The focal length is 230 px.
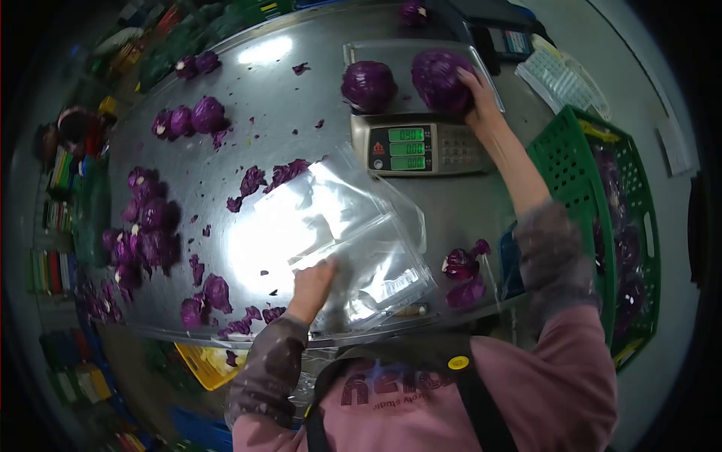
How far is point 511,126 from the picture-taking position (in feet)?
1.899

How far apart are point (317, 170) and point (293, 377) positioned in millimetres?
418

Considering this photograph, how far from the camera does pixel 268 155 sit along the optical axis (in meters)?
0.540

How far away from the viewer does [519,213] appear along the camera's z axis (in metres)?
0.264

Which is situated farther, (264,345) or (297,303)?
(297,303)

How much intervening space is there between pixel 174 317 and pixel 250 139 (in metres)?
0.600

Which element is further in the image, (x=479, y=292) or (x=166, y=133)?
(x=166, y=133)

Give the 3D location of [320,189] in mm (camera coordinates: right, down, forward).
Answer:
(-74, -92, 502)

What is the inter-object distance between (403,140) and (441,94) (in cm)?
17.1

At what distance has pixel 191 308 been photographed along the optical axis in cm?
48.3

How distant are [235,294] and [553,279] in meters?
0.633

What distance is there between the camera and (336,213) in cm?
50.0

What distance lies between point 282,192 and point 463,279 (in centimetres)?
45.0

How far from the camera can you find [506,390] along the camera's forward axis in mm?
137

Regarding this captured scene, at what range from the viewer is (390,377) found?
8.65 inches

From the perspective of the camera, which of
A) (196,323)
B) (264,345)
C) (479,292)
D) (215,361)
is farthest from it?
(215,361)

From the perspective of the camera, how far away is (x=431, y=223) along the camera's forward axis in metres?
0.477

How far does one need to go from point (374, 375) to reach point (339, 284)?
10.37 inches

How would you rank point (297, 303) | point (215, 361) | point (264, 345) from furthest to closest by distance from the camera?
point (215, 361), point (297, 303), point (264, 345)

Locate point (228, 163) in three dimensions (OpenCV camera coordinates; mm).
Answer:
(-344, -185, 549)

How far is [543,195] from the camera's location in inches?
9.18

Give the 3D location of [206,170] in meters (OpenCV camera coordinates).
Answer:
(-0.429, -0.177, 0.556)

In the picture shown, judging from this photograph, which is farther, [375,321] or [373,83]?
[375,321]
